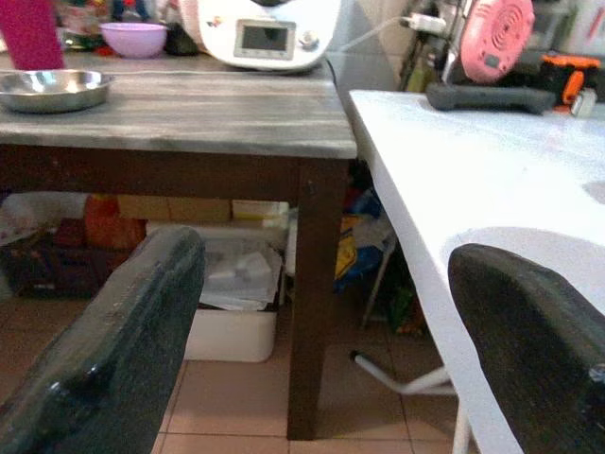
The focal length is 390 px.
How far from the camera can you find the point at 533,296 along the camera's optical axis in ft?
0.24

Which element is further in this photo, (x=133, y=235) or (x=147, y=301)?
(x=133, y=235)

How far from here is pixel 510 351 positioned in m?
0.08

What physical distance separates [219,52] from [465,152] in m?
0.54

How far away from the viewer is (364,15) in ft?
3.30

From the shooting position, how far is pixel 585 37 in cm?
71.0

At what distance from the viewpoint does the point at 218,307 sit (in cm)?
89.1

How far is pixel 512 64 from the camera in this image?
0.69m

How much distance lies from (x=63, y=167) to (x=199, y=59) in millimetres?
501

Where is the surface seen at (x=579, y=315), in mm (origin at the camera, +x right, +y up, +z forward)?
(47, -16, 66)

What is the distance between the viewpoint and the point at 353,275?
0.89m

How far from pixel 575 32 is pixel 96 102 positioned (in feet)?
2.74

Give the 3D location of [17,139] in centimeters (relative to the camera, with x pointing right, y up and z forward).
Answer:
(-33.8, 10.0, 43.6)

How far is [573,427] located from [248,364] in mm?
1023

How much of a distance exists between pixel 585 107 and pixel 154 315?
793mm

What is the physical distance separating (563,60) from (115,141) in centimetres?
72.6

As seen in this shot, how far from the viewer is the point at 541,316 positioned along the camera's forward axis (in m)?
0.07

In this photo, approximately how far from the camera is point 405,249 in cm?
32.0

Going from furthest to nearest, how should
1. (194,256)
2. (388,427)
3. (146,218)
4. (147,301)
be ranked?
(146,218), (388,427), (194,256), (147,301)

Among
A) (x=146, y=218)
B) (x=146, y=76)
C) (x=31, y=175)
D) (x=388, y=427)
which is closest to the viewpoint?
(x=31, y=175)

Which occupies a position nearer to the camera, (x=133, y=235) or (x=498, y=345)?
(x=498, y=345)

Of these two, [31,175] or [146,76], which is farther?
[146,76]

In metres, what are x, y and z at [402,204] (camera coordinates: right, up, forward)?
(0.084, 0.019, 0.342)
